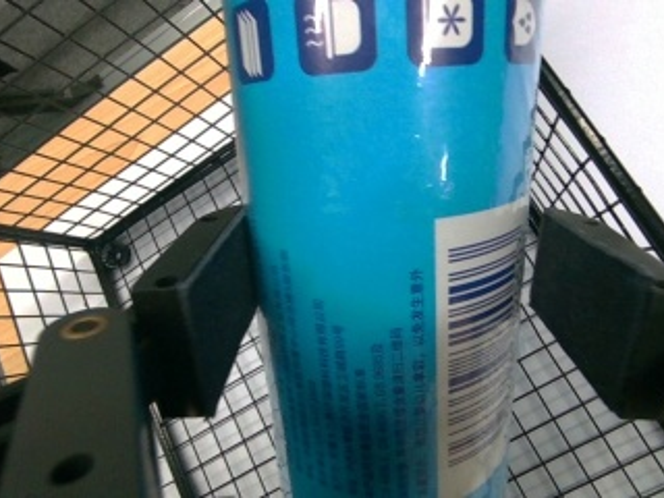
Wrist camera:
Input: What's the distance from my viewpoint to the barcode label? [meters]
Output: 0.076 m
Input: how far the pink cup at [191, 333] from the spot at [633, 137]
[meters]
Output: pink cup not found
